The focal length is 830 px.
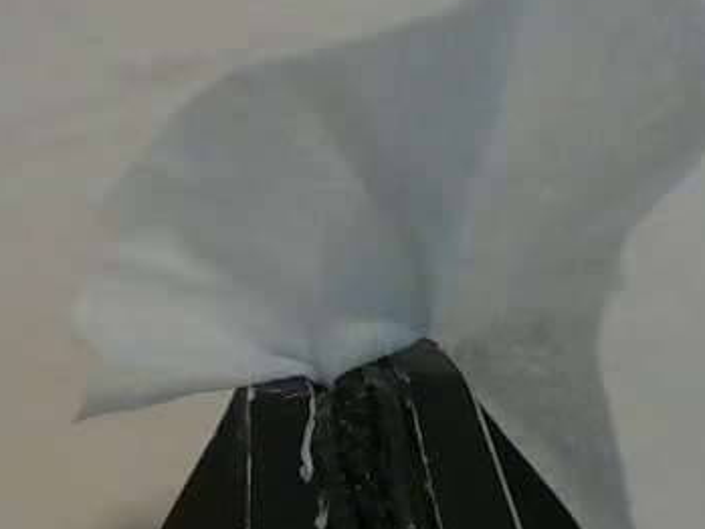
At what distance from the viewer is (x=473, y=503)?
0.068 metres

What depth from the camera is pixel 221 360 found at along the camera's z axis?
0.085 metres

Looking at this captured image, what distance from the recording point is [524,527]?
6.7 centimetres

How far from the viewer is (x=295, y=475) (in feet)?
0.231

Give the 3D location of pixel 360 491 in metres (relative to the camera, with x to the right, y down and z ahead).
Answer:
(0.001, 0.019, 0.069)

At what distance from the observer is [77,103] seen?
10.36 inches

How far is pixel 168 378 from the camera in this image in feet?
0.315

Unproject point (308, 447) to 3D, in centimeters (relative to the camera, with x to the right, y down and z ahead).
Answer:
(-0.4, 1.6, 7.3)

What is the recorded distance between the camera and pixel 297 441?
0.074 m

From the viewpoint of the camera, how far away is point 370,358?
8.4 centimetres

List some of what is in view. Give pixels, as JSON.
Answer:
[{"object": "crumpled white tissue", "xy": [413, 194]}]
